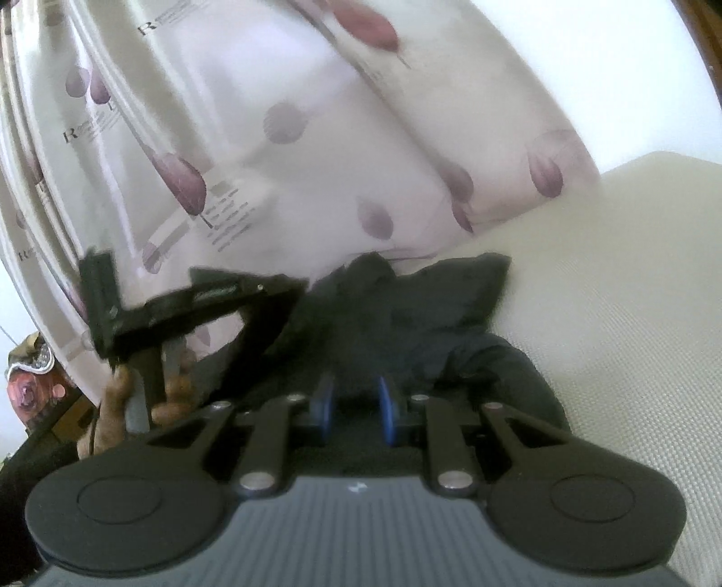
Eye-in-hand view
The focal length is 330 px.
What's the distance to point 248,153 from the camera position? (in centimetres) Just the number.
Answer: 54.8
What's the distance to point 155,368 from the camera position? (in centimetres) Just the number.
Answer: 23.9
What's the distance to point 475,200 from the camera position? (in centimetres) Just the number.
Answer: 50.5
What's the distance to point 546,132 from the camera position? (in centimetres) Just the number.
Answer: 42.7
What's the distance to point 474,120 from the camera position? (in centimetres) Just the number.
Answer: 43.9
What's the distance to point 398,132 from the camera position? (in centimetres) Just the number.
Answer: 49.8
